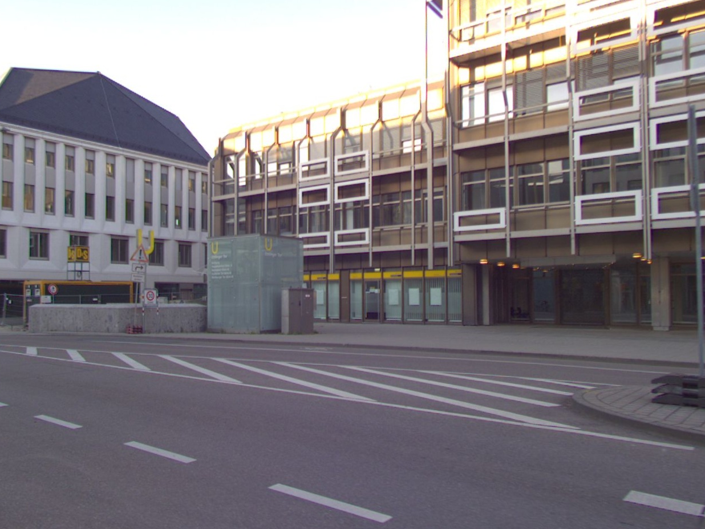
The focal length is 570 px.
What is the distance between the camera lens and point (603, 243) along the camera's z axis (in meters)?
23.8

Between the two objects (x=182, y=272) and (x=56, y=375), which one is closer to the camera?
(x=56, y=375)

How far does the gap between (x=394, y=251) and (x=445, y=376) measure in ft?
66.0

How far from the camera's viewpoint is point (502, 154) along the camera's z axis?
2605 cm

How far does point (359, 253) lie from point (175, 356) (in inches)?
716

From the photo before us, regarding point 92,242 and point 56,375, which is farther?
point 92,242

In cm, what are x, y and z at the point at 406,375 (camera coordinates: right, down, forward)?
(97, 197, 1055)

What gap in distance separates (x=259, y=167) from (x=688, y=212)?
83.1ft

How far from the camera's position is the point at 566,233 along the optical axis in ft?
77.1

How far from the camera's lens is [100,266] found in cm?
4157

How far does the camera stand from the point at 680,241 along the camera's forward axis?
22.4 m

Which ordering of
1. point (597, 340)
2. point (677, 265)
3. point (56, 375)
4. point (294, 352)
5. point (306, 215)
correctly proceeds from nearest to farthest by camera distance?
point (56, 375)
point (294, 352)
point (597, 340)
point (677, 265)
point (306, 215)

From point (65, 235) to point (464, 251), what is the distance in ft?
95.1

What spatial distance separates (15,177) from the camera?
36.9m

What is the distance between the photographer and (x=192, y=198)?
162 ft

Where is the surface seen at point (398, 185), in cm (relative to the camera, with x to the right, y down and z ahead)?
(243, -418, 3151)

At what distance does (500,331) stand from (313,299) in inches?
340

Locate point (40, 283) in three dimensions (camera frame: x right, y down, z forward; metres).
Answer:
(-21.81, 1.26, 37.86)

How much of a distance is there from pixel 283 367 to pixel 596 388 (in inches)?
221

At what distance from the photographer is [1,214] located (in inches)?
1423

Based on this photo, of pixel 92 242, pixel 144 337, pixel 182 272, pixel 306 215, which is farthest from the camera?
pixel 182 272

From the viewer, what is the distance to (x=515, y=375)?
10924 mm

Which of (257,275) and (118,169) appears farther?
(118,169)
